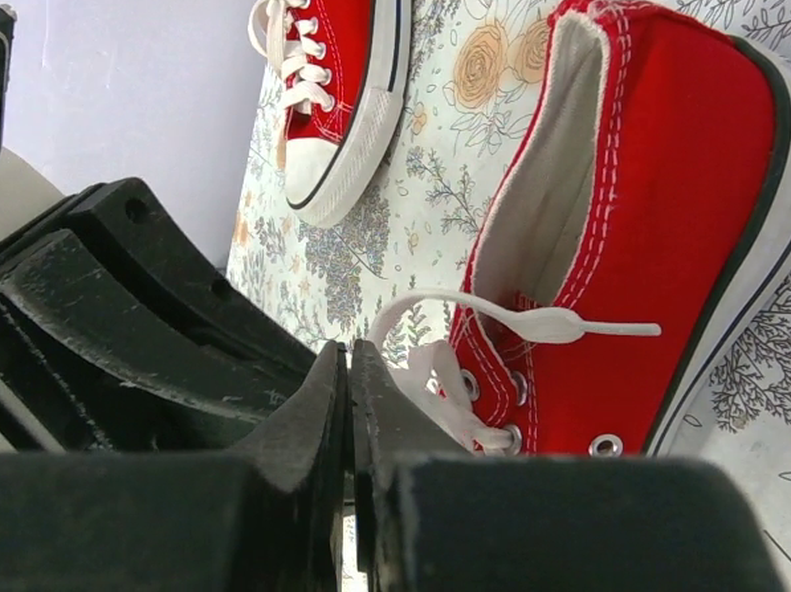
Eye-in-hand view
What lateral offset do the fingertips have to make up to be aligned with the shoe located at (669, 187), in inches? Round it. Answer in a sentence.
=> The lateral move that lines the hand up with the shoe located at (669, 187) is 3 in to the right.
